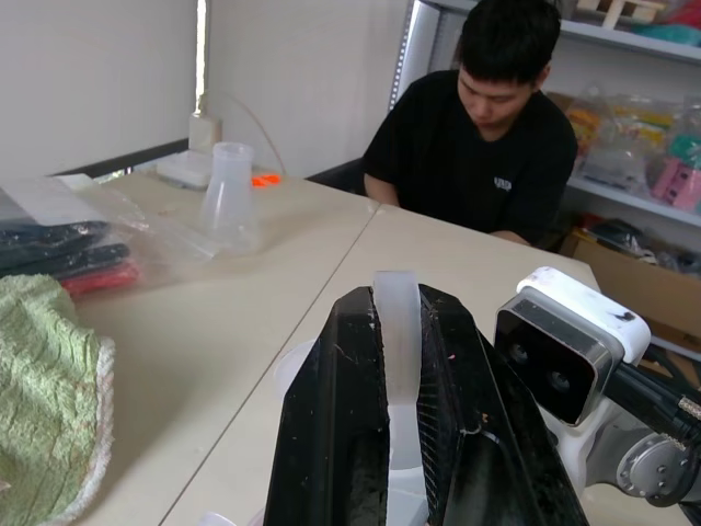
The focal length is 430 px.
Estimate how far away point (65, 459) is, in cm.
26.4
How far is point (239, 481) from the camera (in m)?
0.30
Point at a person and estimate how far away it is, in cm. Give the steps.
Position in the image: (492, 143)
Opposite edges: (410, 86), (574, 134)
Apparent size = sqrt((574 - 410)**2 + (134 - 86)**2) = 171 px
True size ~ 38.8 cm
Depth = focal length * true size / apparent size = 430 * 38.8 / 171 = 97.6 cm
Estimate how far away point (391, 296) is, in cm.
9.0
